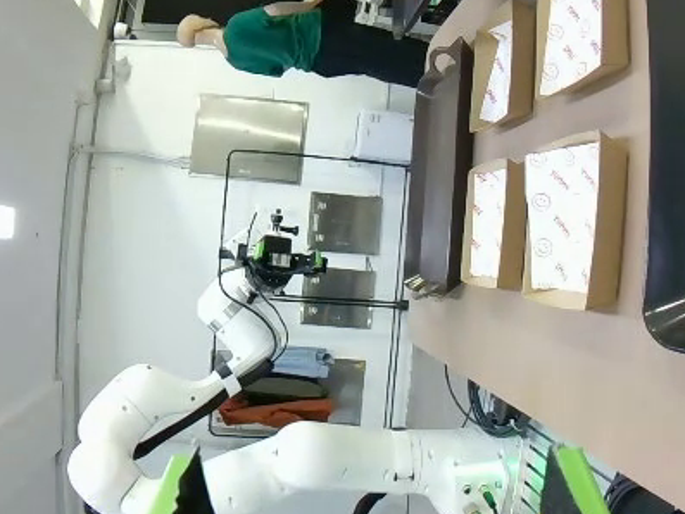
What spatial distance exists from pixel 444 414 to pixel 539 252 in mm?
2987

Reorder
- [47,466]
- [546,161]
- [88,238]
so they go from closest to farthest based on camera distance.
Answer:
[546,161] < [47,466] < [88,238]

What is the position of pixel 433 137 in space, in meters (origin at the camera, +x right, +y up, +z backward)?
(0.155, 0.206, -1.053)

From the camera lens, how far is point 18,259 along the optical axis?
10.175 ft

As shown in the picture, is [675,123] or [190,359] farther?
[190,359]

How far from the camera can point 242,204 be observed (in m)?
4.231

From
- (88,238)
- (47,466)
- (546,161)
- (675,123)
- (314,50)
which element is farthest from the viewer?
(88,238)

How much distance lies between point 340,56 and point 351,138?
53.62 inches

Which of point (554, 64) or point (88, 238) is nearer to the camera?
point (554, 64)

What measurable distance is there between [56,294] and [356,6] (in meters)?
2.478

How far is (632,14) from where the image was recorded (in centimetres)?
45.4

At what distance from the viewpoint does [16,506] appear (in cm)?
295.8

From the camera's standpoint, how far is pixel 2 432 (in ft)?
9.432

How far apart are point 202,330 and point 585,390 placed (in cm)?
388.0

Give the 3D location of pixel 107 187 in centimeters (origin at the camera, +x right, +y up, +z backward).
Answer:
(-162.4, 49.3, -412.2)

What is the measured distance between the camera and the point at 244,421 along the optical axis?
3.930 m

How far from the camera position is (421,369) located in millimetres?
3977

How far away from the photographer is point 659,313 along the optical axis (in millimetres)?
368

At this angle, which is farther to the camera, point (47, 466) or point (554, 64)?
point (47, 466)

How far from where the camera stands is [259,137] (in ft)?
14.004

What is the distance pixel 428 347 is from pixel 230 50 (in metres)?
2.278

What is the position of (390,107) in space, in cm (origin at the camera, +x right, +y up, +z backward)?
(33.4, 105.2, -431.6)

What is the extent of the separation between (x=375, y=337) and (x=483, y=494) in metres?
3.384
